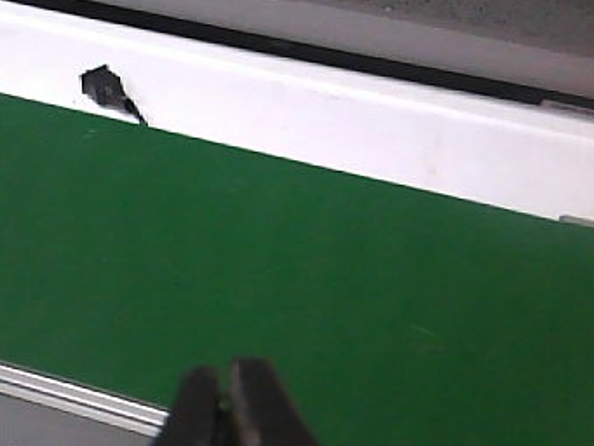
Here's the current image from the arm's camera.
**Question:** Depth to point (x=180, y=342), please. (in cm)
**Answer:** 34.1

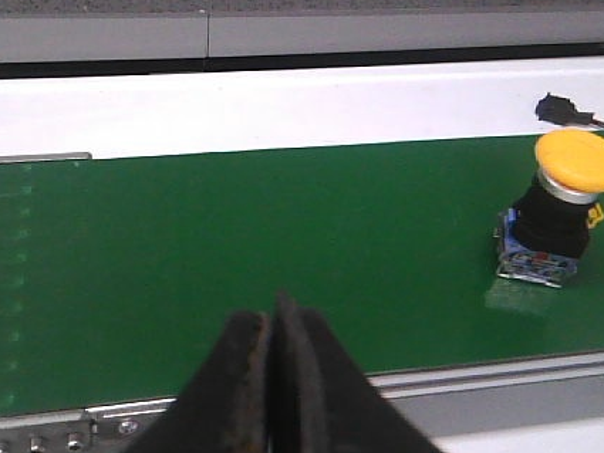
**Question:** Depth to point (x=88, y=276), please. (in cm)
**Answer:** 32.8

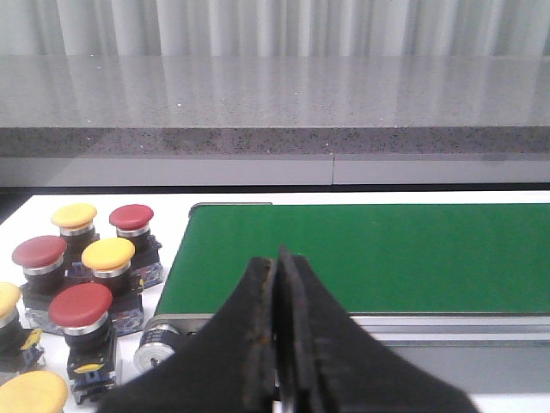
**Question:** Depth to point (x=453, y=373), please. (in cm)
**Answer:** 29.7

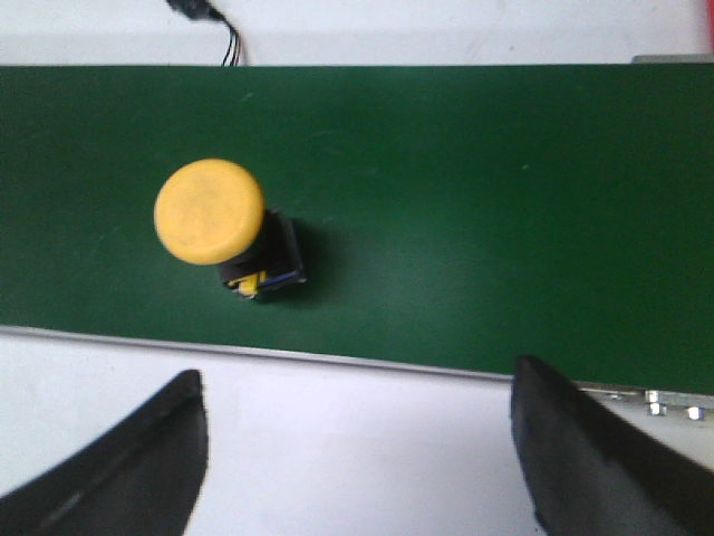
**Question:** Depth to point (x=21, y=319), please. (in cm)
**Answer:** 26.8

